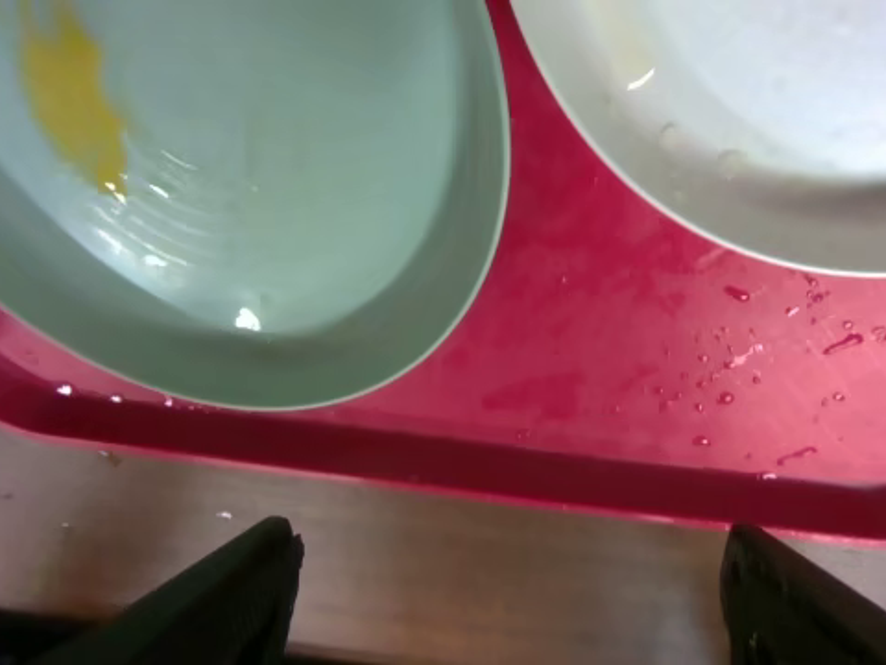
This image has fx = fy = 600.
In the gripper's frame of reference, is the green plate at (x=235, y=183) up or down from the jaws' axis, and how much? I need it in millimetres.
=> Up by 36 millimetres.
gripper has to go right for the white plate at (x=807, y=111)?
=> Yep.
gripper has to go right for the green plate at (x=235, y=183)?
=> Nope.
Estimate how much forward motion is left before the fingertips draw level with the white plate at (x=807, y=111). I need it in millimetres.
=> 85 millimetres.
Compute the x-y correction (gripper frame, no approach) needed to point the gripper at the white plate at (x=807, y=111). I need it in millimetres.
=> Right by 74 millimetres, up by 59 millimetres.
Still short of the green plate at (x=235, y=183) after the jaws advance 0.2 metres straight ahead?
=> Nope.
